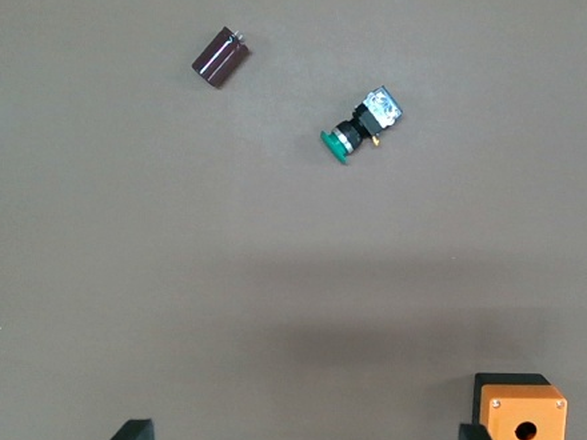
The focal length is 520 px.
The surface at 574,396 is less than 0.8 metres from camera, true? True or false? True.
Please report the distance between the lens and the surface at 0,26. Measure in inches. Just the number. 22
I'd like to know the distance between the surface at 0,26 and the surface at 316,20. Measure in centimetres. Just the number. 32
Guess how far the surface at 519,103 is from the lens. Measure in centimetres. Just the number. 51
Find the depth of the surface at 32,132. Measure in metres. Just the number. 0.57
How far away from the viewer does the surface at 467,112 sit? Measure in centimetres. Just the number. 52
